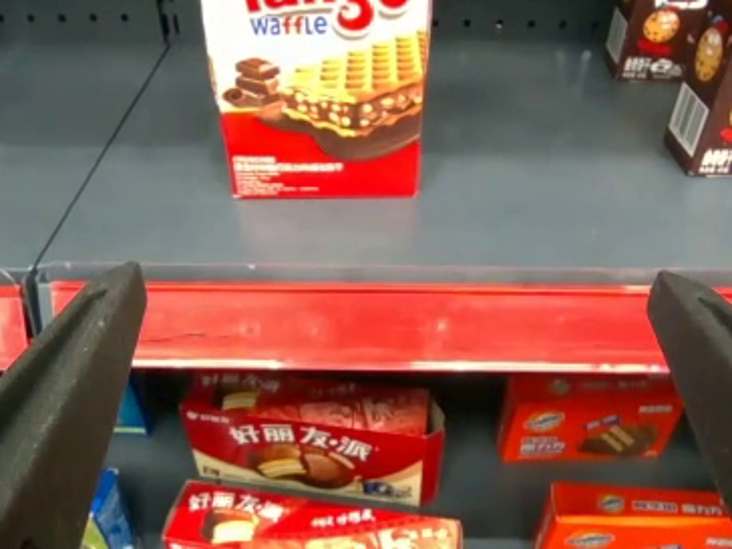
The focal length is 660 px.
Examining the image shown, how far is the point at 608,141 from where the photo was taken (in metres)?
0.362

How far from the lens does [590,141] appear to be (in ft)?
1.188

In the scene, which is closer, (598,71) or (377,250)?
(377,250)

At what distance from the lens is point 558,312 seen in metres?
0.271

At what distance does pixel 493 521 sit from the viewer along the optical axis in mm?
560

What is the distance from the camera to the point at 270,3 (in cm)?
26.1

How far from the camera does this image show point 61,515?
83mm

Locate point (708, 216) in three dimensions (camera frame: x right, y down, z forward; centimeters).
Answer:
(15.9, -2.7, 30.7)

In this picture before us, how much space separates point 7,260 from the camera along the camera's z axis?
0.908ft

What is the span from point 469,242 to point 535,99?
15.8cm

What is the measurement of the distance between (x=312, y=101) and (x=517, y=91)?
7.01 inches

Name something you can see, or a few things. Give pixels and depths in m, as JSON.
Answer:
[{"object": "wafer box", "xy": [324, 67], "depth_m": 0.278}]

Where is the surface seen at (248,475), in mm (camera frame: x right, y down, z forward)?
(-108, 186, 594)

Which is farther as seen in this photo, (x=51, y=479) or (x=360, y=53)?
(x=360, y=53)

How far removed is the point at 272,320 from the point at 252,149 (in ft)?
0.267

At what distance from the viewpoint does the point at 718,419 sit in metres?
0.101

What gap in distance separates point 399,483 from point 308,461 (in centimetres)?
8.1

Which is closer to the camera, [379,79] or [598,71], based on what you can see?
[379,79]
